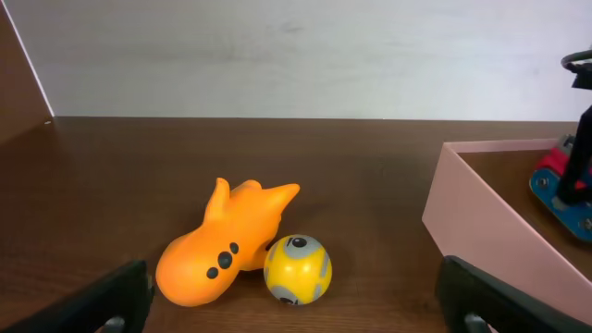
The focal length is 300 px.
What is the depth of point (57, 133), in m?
0.563
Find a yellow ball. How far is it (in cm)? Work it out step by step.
Location: (297, 267)
Endpoints: (297, 235), (297, 304)
Apparent span = 304 - 235 = 69 px
Actual span ≈ 5.5 cm
Depth = focal length × actual span / apparent span = 300 × 5.5 / 69 = 23.9 cm
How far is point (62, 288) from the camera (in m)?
0.276
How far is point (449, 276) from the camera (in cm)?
8.9
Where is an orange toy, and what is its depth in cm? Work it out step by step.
Location: (220, 250)
Endpoints: (179, 305), (264, 189)
Apparent span = √((264 - 179)² + (305 - 189)²) = 144 px
Actual span ≈ 12.8 cm
Depth = focal length × actual span / apparent span = 300 × 12.8 / 144 = 26.7 cm
